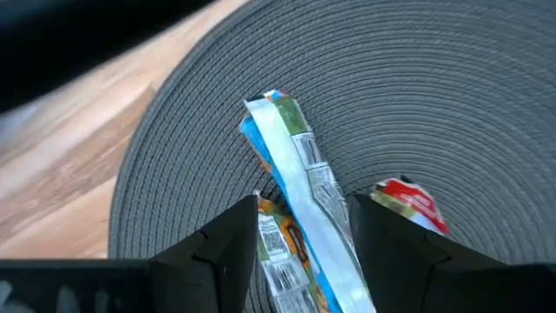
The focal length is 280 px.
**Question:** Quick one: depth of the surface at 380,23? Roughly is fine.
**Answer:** Looks like 6 inches.

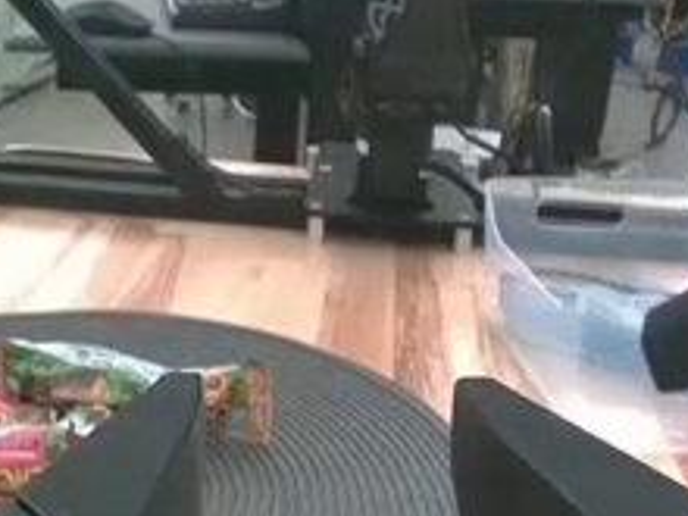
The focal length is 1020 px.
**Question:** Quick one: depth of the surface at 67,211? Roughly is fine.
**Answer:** Looks like 30 inches.

